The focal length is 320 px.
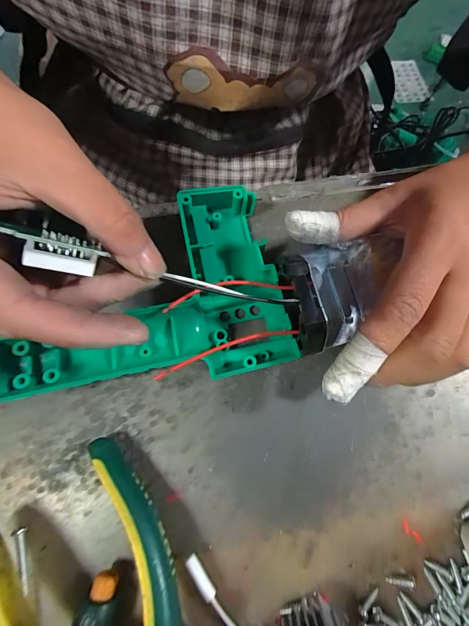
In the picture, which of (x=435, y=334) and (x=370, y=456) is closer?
(x=435, y=334)

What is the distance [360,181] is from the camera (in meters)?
0.229

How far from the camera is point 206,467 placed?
0.607 feet

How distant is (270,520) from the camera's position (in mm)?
179

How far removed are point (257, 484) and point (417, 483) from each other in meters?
0.091

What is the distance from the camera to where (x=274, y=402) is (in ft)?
0.631

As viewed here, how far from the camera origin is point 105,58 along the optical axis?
203 mm

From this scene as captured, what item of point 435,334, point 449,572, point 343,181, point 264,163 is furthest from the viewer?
point 264,163

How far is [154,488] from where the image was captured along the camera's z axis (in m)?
0.183

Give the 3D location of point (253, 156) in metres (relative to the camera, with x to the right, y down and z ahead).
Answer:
(0.021, -0.152, 0.293)

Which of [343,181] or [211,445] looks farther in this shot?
[343,181]

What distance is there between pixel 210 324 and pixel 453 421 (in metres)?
0.159

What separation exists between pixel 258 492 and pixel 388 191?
185 mm

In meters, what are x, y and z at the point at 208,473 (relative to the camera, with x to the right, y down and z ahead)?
(-0.012, 0.087, 0.184)

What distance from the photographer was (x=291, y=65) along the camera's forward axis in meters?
0.176

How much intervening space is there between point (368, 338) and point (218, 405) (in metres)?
0.099

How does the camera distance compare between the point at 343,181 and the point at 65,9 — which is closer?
the point at 65,9

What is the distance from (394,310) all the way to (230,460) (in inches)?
4.82

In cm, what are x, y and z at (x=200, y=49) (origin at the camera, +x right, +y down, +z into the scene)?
(-1.8, -15.0, 17.2)

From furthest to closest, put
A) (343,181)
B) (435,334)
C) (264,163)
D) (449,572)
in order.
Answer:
(264,163), (343,181), (449,572), (435,334)

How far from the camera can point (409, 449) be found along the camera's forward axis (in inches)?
7.11

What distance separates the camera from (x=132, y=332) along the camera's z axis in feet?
0.435

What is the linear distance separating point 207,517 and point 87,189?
171mm
